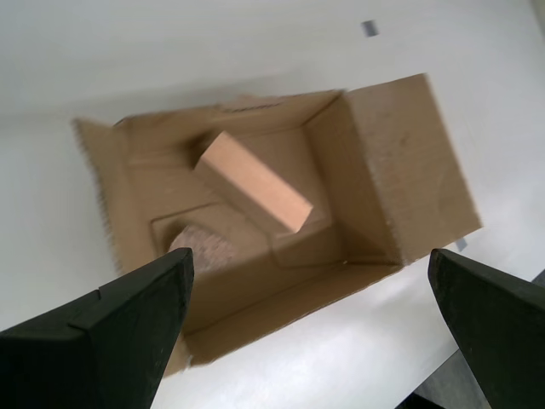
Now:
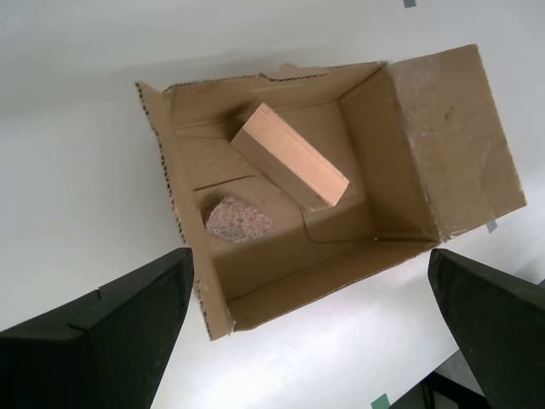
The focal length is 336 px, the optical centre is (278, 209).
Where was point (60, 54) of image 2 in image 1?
[15, 86]
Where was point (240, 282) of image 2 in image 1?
[205, 312]
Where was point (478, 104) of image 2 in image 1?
[430, 130]
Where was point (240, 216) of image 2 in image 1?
[202, 244]
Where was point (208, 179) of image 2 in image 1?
[170, 208]
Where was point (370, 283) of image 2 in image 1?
[340, 307]
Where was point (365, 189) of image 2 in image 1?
[332, 213]
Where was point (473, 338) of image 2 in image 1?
on the gripper
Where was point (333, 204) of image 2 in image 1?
[296, 229]
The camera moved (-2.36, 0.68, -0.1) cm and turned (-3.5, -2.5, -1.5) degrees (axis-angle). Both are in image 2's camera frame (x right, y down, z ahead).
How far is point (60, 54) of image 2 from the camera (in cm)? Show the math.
In image 1: (15, 86)
Lens distortion: small
Corrected for the turn = (15, 86) rotated by (3.5, 2.5, 1.5) degrees = (35, 60)
Shift in x = 35 − 60 = -25 px
Pixels from centre = 35 − 278 = -243 px
Depth = (focal length × move right − pixels from centre × move ahead) ÷ shift = (336 × (-2.36) − (-243) × (-0.1)) ÷ (-25) = (-792.96 − 24.3) ÷ (-25) = -817.26 ÷ (-25) = 32.7 cm
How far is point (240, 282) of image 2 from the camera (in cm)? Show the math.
In image 1: (205, 312)
Lens distortion: small
Corrected for the turn = (205, 312) rotated by (3.5, 2.5, 1.5) degrees = (219, 287)
Shift in x = 219 − 240 = -21 px
Pixels from centre = 219 − 278 = -59 px
Depth = (focal length × move right − pixels from centre × move ahead) ÷ shift = (336 × (-2.36) − (-59) × (-0.1)) ÷ (-21) = (-792.96 − 5.9) ÷ (-21) = -798.86 ÷ (-21) = 38.0 cm
